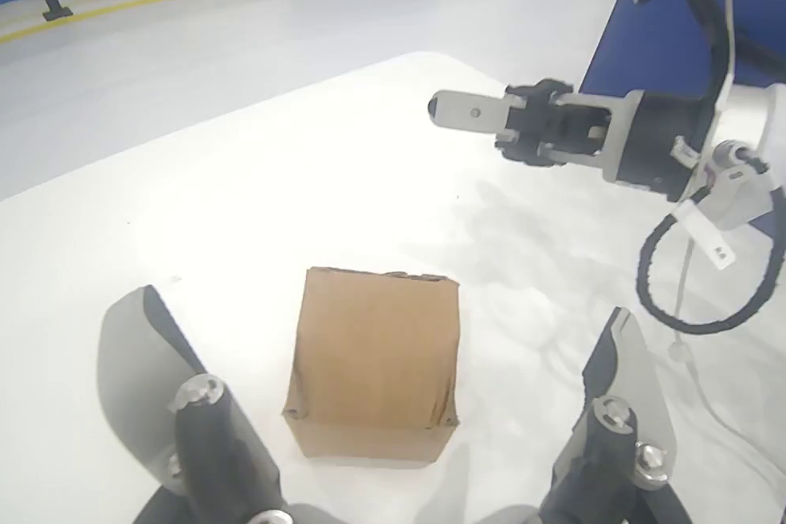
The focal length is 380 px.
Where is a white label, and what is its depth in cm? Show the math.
Location: (701, 230)
Endpoints: (680, 203), (730, 265)
Span in the image = √((730 - 680)² + (265 - 203)²) = 80 px
Physical span ≈ 3.7 cm
Distance = focal length × physical span / span in the image = 380 × 3.7 / 80 = 17.6 cm
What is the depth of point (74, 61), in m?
1.78
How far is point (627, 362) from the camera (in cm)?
9.9
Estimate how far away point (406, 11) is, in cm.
234.0
